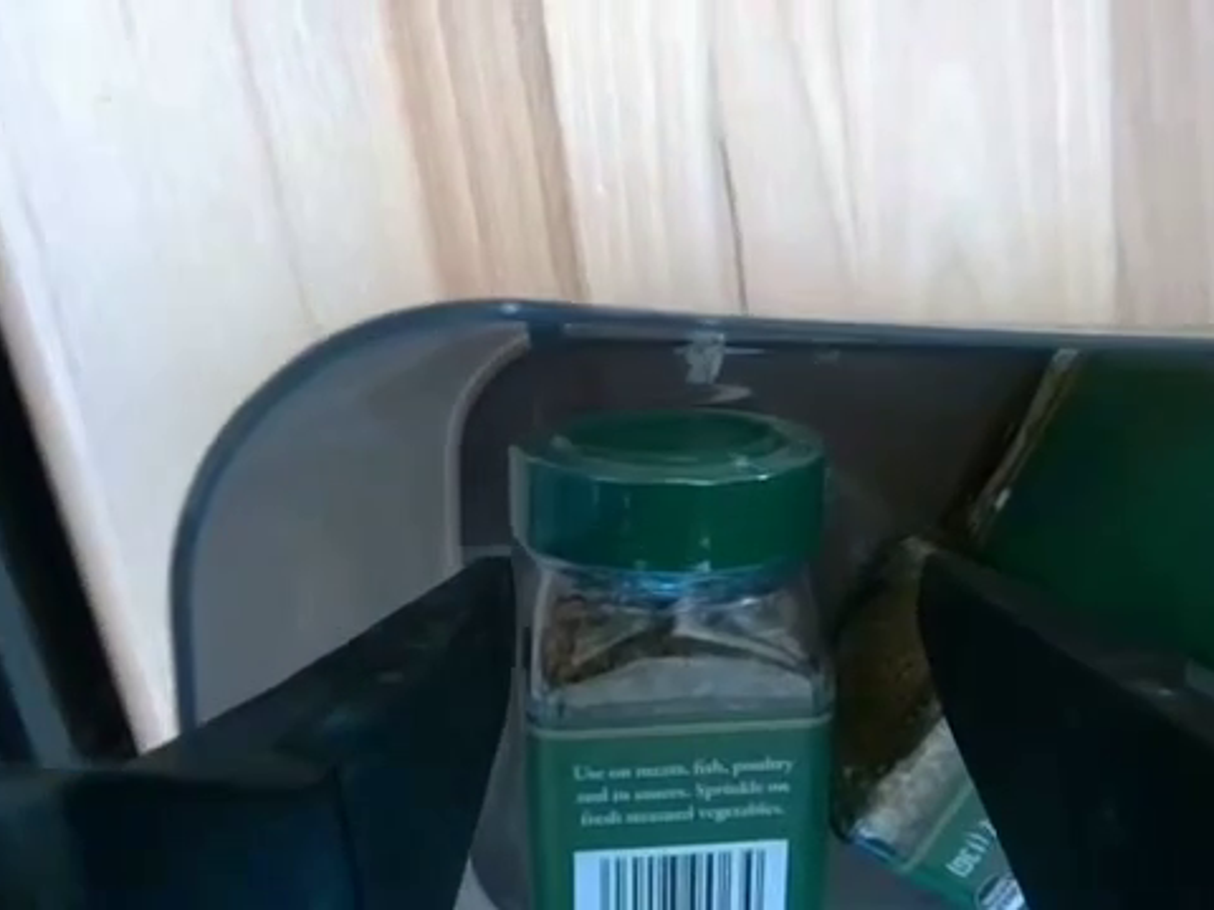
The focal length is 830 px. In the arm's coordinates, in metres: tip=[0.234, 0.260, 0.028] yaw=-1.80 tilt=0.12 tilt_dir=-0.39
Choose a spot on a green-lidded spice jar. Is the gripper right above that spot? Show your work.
Green-lidded spice jar: at (666, 496)
Spot straight below the gripper: (731, 595)
Offset right in the image ≈ -0.009 m
Offset up in the image ≈ 0.016 m
Image right, in the arm's axes = (cos(yaw), sin(yaw)) = (cos(-1.80), sin(-1.80)) = (-0.227, -0.974)
Image up, in the arm's axes = (-sin(yaw), cos(yaw)) = (0.974, -0.227)
Move = offset right × image right + offset up × image up = -0.009 × (-0.227, -0.974) + 0.016 × (0.974, -0.227) = (0.018, 0.005) m
Target = tip + move = (0.234, 0.260) + (0.018, 0.005) = (0.252, 0.265) m
Length of the move = √(0.018² + 0.005²) = 0.019 m
Lined up (within 0.02 m)? 0.019 < 0.02, so yes
